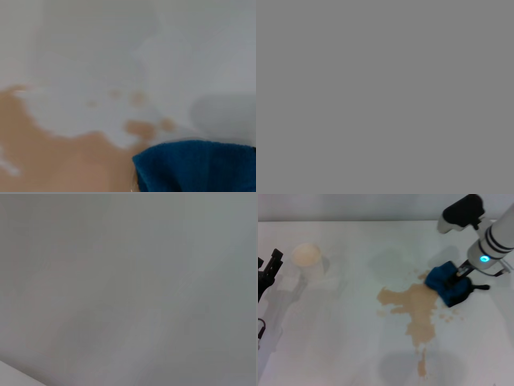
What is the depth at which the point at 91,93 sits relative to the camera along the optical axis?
264 mm

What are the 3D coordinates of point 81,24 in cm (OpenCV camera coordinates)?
(-5.7, -8.3, 28.0)

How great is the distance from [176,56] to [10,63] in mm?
183

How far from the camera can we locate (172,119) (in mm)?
259

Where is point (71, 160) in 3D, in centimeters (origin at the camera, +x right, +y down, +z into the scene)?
(-6.4, 7.0, 26.3)

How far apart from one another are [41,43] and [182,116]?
17.6 cm

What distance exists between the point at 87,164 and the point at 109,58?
0.117 meters

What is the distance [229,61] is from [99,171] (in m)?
0.183

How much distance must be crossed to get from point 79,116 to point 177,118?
10.6 cm

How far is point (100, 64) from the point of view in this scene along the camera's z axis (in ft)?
0.879

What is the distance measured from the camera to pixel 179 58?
10.45 inches

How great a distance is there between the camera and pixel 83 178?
0.852 ft

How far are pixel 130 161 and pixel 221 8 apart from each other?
0.655 feet

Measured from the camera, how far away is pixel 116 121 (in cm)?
26.4

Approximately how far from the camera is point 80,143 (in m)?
0.264

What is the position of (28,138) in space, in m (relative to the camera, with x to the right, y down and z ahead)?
(-0.112, 0.046, 0.268)

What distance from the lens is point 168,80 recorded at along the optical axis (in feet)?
0.859

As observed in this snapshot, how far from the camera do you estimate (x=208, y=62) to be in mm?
263
